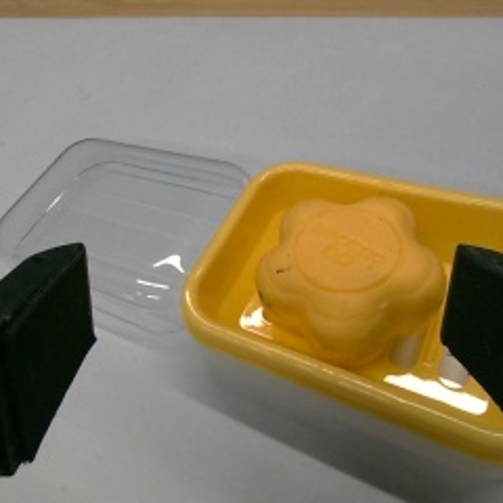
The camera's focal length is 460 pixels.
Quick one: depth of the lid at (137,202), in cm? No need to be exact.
27 centimetres
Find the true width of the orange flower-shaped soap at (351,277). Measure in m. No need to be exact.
0.06 metres
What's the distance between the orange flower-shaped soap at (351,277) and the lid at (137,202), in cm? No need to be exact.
15 centimetres
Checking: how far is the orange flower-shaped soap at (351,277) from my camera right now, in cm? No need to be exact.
15 centimetres
